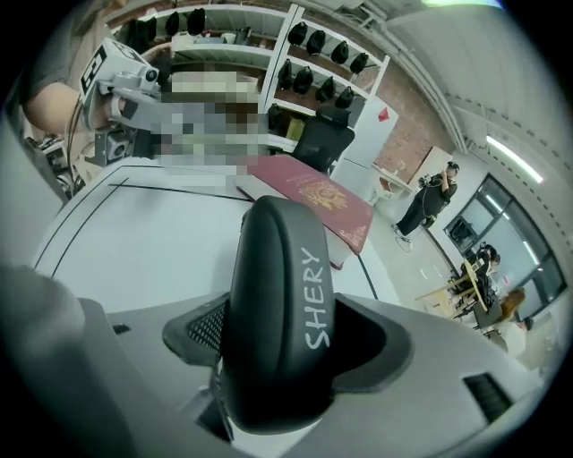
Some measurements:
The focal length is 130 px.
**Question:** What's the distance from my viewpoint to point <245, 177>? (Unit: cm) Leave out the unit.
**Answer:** 18.2

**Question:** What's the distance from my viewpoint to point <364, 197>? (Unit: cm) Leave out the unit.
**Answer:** 206.6

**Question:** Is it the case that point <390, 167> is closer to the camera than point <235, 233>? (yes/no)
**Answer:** no

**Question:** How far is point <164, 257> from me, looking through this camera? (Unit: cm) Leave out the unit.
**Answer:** 10.7

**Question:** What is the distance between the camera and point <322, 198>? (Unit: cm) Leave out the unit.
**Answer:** 18.0

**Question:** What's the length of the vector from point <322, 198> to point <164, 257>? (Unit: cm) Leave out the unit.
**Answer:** 20.0

